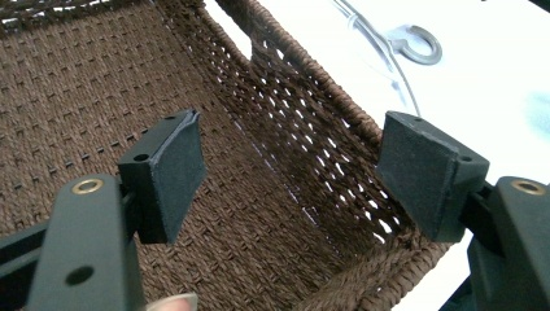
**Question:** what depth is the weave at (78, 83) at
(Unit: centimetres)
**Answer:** 25.6 cm.

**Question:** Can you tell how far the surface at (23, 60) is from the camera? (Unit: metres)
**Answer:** 0.261 m.

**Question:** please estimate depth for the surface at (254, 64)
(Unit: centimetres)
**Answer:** 19.3 cm.

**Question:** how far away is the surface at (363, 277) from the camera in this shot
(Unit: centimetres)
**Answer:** 12.3 cm.

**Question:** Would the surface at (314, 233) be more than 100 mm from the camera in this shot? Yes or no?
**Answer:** Yes.

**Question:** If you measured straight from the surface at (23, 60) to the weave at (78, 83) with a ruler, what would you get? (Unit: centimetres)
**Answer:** 5.9 cm.

